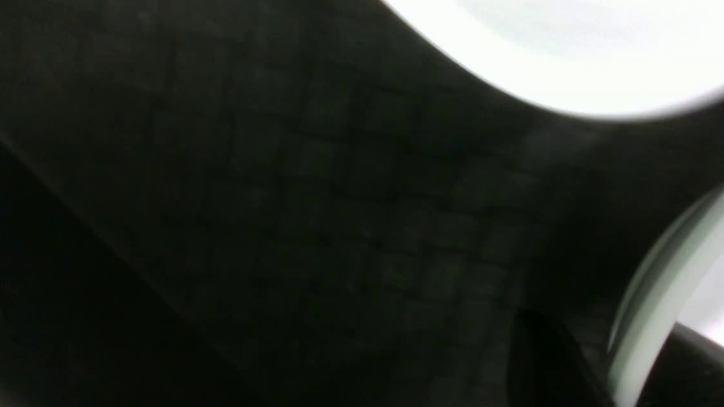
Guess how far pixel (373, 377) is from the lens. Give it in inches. Depth: 4.5 inches.
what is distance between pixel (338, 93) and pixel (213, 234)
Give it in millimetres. Around 31 millimetres.
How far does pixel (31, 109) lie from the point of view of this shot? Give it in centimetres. Its depth is about 8.4 centimetres.
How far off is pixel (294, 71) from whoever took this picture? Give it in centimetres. The camera is 8.8 centimetres from pixel (294, 71).
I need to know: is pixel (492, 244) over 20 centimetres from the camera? No.
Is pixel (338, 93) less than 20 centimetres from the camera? Yes.
